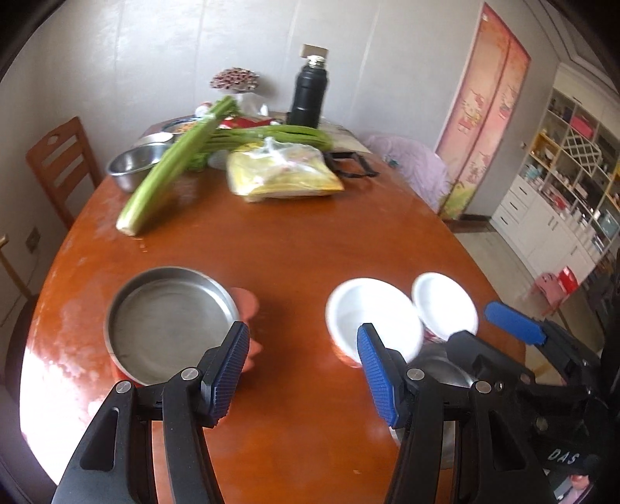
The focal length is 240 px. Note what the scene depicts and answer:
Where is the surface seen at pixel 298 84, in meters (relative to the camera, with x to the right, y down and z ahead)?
(-0.024, -0.556, 0.581)

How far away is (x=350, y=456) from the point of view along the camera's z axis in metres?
0.18

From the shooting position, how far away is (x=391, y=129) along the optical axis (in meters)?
1.22

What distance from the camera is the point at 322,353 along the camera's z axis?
25.9 centimetres

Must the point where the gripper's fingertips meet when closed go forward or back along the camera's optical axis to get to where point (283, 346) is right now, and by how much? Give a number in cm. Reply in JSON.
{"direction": "forward", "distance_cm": 12.6}

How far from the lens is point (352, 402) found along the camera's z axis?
22.3 centimetres

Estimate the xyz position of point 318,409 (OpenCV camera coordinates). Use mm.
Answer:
(13, 148, 214)

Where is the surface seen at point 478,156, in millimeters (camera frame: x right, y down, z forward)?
(1520, -959, 1533)

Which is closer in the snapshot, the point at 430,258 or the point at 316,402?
the point at 316,402

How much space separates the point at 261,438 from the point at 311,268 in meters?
0.23

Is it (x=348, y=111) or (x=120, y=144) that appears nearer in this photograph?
(x=120, y=144)

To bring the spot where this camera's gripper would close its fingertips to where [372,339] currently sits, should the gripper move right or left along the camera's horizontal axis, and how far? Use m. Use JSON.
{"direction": "right", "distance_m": 0.030}

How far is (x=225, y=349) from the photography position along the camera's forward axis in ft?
0.30

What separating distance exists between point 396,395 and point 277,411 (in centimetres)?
18.1

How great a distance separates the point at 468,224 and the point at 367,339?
2918 mm

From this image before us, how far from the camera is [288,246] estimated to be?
36.7cm

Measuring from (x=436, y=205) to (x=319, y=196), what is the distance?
42.25 inches

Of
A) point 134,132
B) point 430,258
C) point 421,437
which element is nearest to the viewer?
point 421,437

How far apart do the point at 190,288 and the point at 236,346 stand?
0.18 m

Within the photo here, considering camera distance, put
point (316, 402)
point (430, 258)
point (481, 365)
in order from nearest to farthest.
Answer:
point (481, 365), point (316, 402), point (430, 258)

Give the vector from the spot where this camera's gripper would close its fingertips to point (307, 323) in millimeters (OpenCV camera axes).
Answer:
(3, 35, 153)

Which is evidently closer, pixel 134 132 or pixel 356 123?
pixel 134 132

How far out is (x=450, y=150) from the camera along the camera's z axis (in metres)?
1.44

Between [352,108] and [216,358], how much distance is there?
1.35 m

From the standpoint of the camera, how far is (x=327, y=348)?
264 millimetres

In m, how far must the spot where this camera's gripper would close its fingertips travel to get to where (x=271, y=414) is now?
0.14

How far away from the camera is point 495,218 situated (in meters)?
2.36
